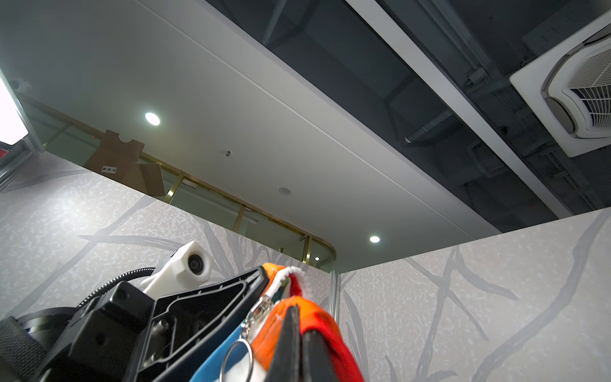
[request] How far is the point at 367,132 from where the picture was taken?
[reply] 1676 millimeters
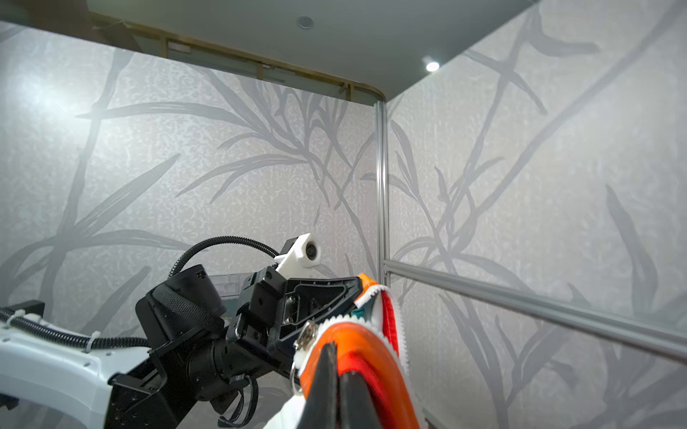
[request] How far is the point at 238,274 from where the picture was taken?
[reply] 686 millimeters
